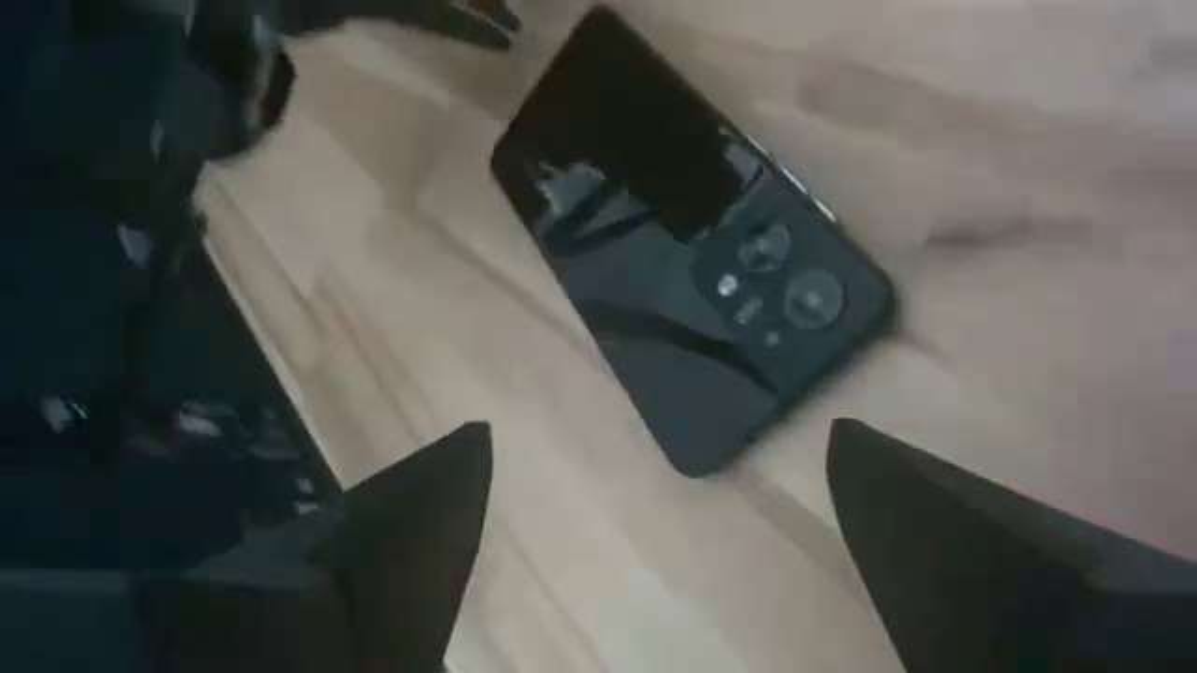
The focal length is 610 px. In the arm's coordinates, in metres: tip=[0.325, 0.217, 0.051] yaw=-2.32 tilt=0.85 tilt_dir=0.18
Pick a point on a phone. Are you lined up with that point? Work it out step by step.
Phone: pixel (730, 296)
Going straight down, the gripper lands at: (794, 433)
Gap right in the picture ≈ -0.015 m
Gap up in the picture ≈ 0.035 m
Picture right, in the arm's axes = (cos(yaw), sin(yaw)) = (cos(-2.32), sin(-2.32)) = (-0.681, -0.732)
Picture up, in the arm's axes = (-sin(yaw), cos(yaw)) = (0.732, -0.681)
Move = gap right × picture right + gap up × picture up = -0.015 × (-0.681, -0.732) + 0.035 × (0.732, -0.681) = (0.036, -0.013) m
New position = tip + move = (0.325, 0.217) + (0.036, -0.013) = (0.361, 0.204) m
Distance to move = √(0.036² + (-0.013)²) = 0.038 m
Lined up (within 0.02 m)? 0.038 ≥ 0.02, so no
